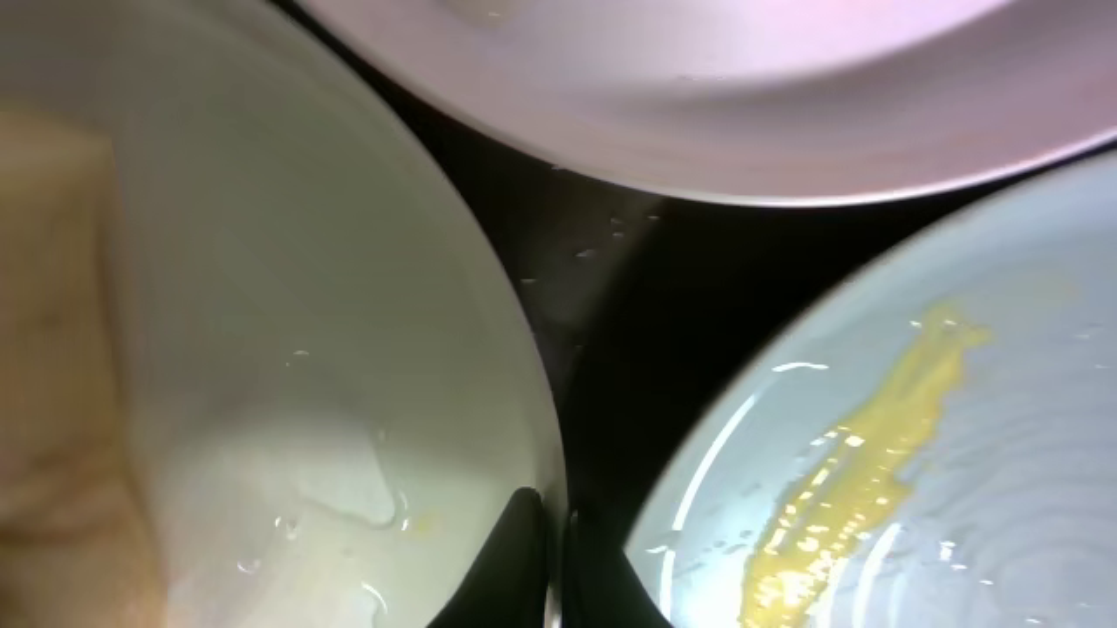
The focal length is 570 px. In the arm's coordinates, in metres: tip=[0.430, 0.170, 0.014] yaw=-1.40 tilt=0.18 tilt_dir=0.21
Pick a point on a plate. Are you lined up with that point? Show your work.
Plate: at (346, 428)
Going straight down, the gripper lands at: (553, 483)
Offset right in the image: about -0.041 m
Offset up in the image: about 0.008 m
Image right, in the arm's axes = (cos(yaw), sin(yaw)) = (cos(-1.40), sin(-1.40)) = (0.170, -0.985)
Image up, in the arm's axes = (-sin(yaw), cos(yaw)) = (0.985, 0.170)
Move = offset right * image right + offset up * image up = -0.041 * (0.170, -0.985) + 0.008 * (0.985, 0.170) = (0.001, 0.042) m
Goal = tip + move = (0.430, 0.170) + (0.001, 0.042) = (0.431, 0.212) m
Distance to move = sqrt(0.001^2 + 0.042^2) = 0.042 m
Lined up (within 0.02 m)? 0.042 >= 0.02, so no
